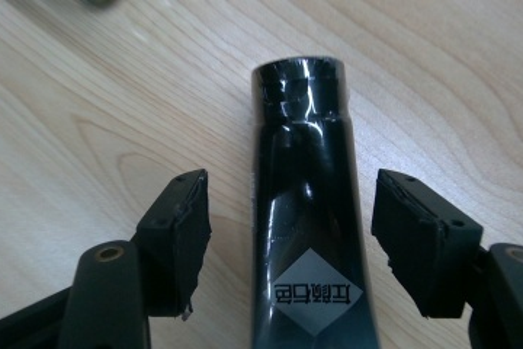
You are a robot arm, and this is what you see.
(1) Distance of the white diamond label seen at (314, 294) relative to the glossy black bottle seen at (313, 313)? [centimetres]
Solution: 0.6 centimeters.
(2) Measure the width of the white diamond label seen at (314, 294) from the image. [centimetres]
Solution: 2.3 centimeters.
